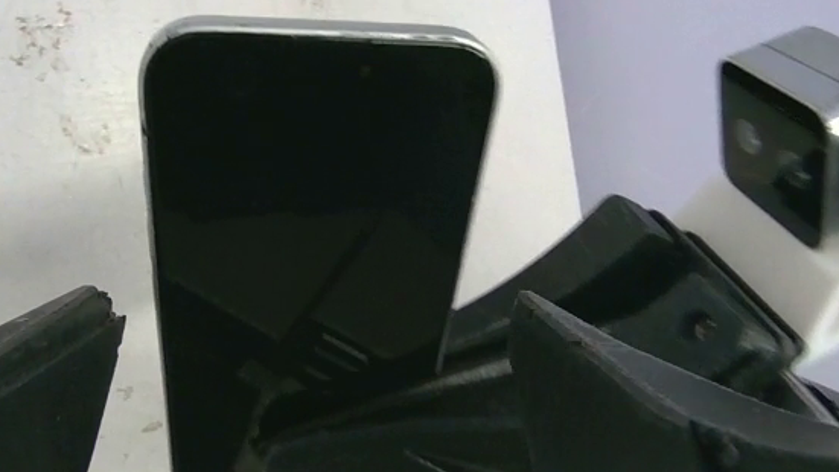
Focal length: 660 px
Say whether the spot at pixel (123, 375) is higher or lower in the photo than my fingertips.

lower

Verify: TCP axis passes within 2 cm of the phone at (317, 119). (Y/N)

N

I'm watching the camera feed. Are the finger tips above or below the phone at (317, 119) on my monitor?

below

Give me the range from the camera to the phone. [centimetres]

12.4

